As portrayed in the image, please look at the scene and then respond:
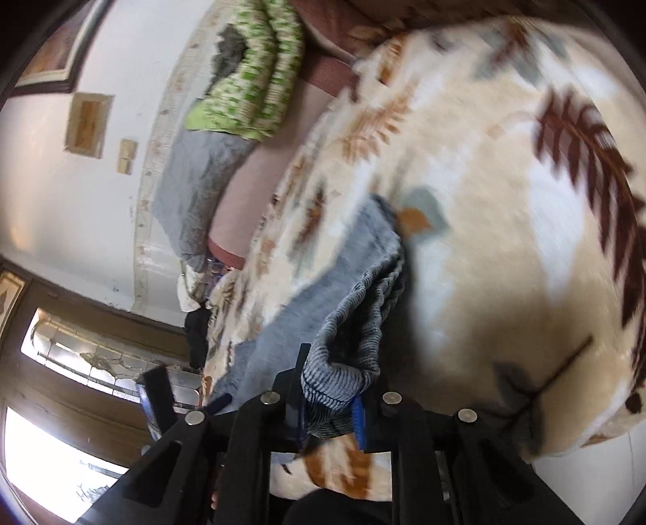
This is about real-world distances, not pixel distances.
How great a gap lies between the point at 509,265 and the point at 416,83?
0.871 ft

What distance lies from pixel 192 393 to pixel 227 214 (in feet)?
3.80

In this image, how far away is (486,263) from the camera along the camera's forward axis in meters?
0.11

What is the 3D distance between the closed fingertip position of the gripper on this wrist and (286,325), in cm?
16.6

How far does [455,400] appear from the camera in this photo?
0.355ft

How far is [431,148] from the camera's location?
17.4cm

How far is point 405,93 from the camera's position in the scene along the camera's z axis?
23.4 centimetres

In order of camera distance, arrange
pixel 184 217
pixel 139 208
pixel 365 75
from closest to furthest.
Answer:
1. pixel 365 75
2. pixel 184 217
3. pixel 139 208

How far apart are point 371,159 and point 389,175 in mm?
62

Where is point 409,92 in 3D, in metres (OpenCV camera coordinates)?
(0.101, -0.237, 0.224)

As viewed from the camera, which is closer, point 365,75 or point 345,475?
point 345,475

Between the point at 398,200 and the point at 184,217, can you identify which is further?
the point at 184,217

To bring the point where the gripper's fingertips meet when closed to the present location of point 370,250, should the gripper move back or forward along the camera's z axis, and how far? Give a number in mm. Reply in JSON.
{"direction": "forward", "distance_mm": 56}

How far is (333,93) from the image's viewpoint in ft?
1.69

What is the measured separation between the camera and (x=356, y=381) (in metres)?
0.08

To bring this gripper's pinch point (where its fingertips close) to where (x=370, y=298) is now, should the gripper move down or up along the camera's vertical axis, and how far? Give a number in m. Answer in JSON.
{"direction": "up", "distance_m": 0.030}

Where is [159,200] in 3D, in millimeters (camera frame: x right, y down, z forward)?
(-718, -363, 840)

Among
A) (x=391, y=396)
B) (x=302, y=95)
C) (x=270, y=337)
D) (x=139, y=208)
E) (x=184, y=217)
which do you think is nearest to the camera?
(x=391, y=396)

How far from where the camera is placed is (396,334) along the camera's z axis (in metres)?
0.16

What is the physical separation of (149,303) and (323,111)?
5.281 feet

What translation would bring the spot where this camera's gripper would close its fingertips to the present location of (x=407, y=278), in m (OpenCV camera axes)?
(0.054, -0.041, 0.034)

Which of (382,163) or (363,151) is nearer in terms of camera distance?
(382,163)

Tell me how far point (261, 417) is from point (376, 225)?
0.523 feet

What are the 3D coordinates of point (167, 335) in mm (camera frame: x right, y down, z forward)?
(-1079, 338, 1404)

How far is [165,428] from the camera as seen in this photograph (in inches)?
6.47

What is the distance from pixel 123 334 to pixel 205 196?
1215mm

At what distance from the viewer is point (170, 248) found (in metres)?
1.14
